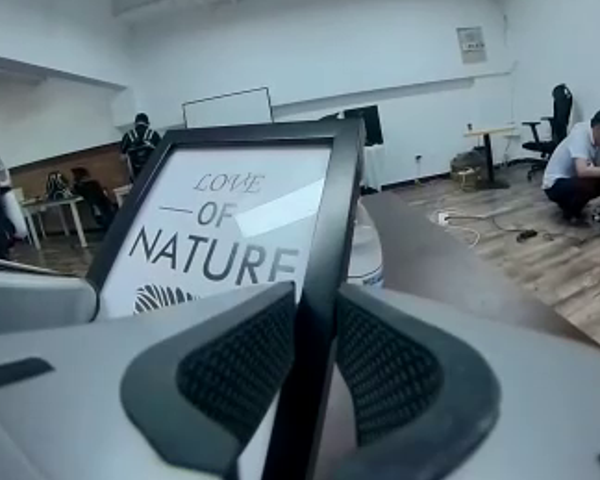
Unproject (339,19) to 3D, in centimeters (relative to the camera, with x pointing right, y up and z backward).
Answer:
(50.4, 287.1, -288.7)

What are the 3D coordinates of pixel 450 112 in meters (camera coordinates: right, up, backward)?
(2.173, 1.713, -3.338)

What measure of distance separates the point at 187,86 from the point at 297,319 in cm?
411.3

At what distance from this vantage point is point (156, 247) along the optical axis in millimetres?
156

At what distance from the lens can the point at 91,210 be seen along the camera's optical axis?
3.598 metres

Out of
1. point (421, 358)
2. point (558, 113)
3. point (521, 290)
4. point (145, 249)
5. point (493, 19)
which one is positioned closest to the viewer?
point (421, 358)

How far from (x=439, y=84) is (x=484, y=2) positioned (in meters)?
1.614

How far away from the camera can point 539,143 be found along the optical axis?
257.1cm

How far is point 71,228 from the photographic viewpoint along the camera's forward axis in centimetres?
380.7

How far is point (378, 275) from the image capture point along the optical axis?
32.7 cm

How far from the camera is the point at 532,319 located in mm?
325

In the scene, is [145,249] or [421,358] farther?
[145,249]

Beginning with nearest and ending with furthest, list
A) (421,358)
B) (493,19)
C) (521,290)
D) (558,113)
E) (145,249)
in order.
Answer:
(421,358) < (145,249) < (521,290) < (558,113) < (493,19)

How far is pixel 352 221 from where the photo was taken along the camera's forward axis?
5.06 inches

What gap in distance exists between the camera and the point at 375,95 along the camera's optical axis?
130.25 inches

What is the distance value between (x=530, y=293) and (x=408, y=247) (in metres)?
0.290

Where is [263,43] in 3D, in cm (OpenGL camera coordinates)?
(-53.4, 253.7, -305.8)

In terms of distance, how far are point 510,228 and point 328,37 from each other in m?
3.126

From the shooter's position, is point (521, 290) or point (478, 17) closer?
point (521, 290)

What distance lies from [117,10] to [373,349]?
4.698 m

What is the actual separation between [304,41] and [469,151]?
2869 mm

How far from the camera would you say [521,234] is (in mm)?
1886

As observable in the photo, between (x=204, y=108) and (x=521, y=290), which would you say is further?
(x=204, y=108)
